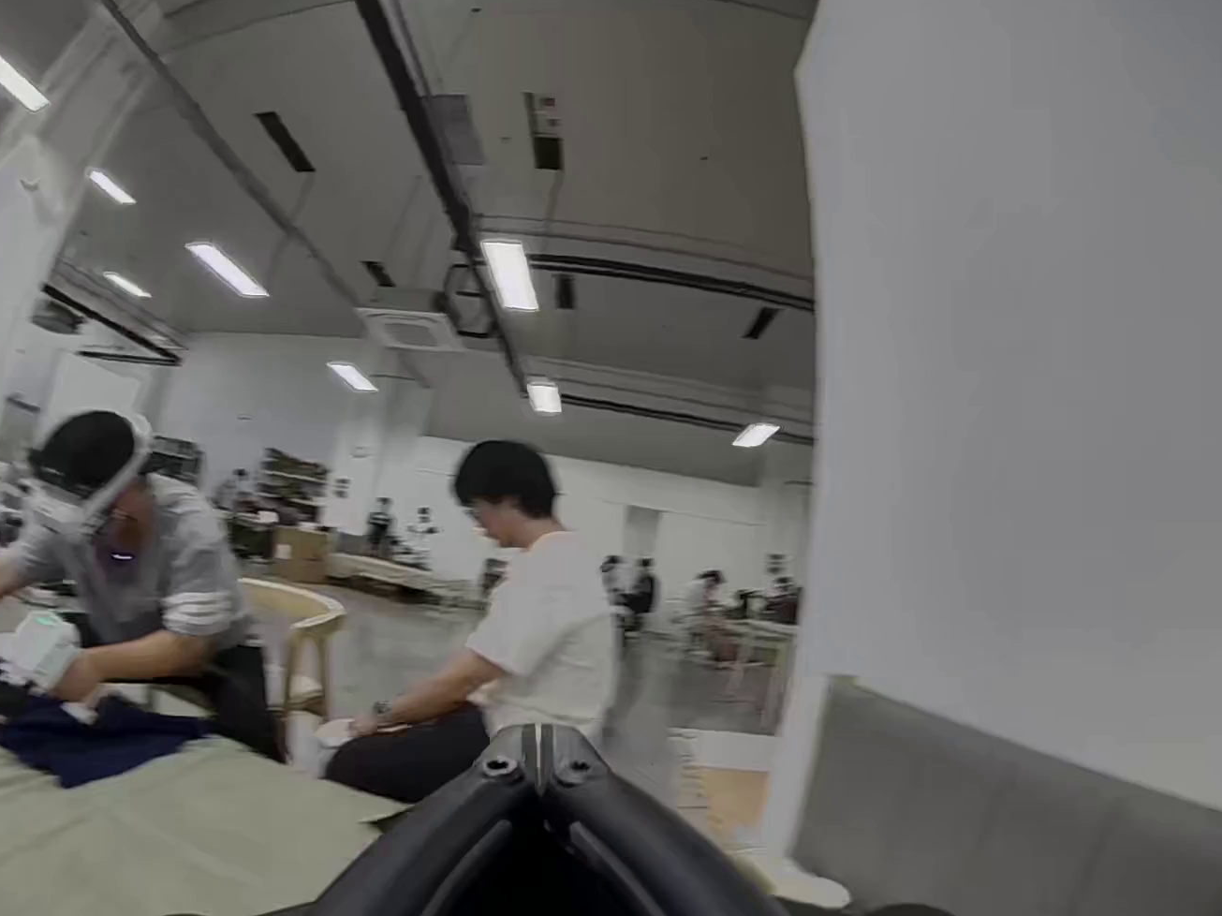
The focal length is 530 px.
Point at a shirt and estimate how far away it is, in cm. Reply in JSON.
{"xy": [545, 629], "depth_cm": 103.2}
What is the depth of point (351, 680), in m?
3.278
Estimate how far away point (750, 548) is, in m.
8.454
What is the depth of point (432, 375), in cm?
926.0
